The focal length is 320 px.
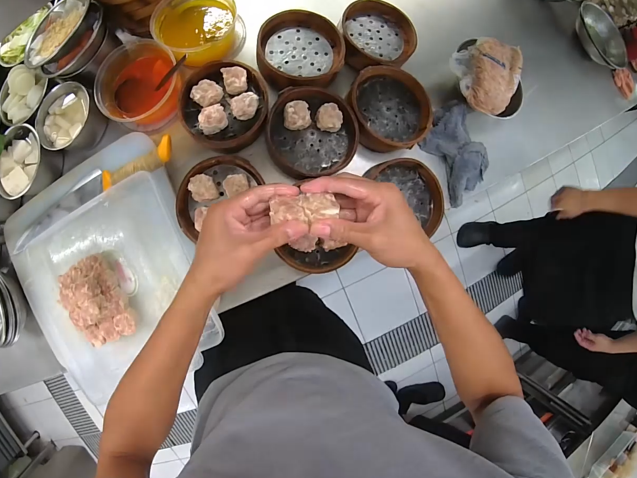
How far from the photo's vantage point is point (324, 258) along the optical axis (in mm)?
515

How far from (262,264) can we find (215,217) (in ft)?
0.80

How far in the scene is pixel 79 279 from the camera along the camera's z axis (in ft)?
1.37

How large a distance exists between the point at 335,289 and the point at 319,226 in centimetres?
110.2

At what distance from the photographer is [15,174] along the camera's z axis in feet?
1.20

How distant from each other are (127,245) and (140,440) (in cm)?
32.1

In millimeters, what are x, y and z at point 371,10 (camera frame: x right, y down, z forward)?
(115, -429, 494)

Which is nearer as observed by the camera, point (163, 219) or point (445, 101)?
point (163, 219)

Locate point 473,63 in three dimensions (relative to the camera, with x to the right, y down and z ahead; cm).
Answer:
(29.3, -31.6, 47.8)

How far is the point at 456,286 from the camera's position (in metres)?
0.34

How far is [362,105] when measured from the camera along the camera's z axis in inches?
20.08

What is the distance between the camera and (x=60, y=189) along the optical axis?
43.8 cm

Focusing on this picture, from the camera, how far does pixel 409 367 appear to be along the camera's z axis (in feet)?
4.86

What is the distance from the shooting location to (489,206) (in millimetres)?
1499

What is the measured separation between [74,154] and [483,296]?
1.77 m

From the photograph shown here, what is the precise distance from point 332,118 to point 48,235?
0.54 meters

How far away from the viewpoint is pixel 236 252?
30.7 cm

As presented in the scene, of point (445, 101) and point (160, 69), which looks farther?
point (445, 101)

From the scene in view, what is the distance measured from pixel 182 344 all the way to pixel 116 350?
263 mm

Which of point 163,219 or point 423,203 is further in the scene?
point 423,203

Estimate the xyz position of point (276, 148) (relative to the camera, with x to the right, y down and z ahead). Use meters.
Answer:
(-0.063, -0.141, 0.482)
